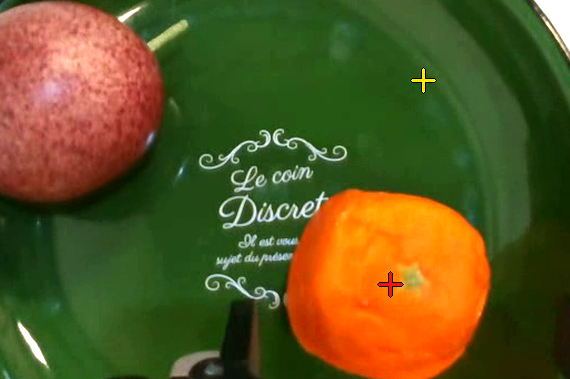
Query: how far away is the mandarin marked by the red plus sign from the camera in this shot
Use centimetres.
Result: 19.3 centimetres
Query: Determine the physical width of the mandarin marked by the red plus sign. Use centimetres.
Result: 6.3 centimetres
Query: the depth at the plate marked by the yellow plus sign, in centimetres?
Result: 24.9 centimetres
